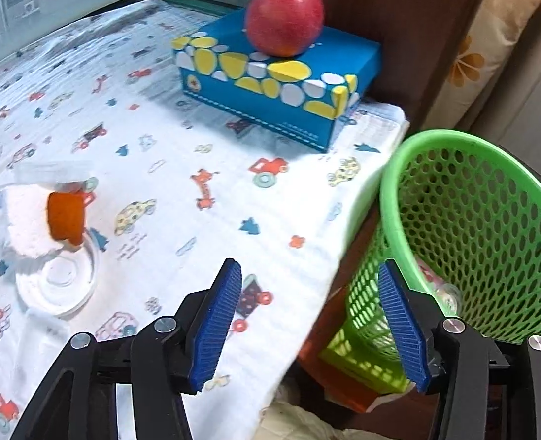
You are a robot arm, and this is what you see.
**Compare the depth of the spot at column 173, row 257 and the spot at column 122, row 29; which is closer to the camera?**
The spot at column 173, row 257.

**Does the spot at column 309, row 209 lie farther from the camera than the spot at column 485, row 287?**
No.

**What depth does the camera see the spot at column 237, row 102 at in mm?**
342 millimetres.

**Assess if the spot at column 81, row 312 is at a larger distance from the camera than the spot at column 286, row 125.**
No.

